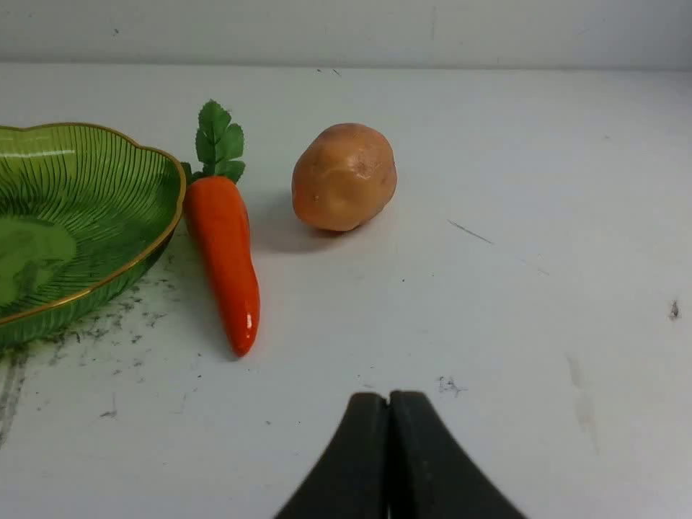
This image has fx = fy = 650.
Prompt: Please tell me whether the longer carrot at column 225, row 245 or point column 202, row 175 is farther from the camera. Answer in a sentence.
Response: It's point column 202, row 175.

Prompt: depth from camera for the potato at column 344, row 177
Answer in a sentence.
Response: That's 41.1 cm.

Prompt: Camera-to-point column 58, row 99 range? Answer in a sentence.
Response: It's 63.8 cm away.

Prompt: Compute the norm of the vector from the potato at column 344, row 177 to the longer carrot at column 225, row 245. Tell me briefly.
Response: Just about 8.6 cm.

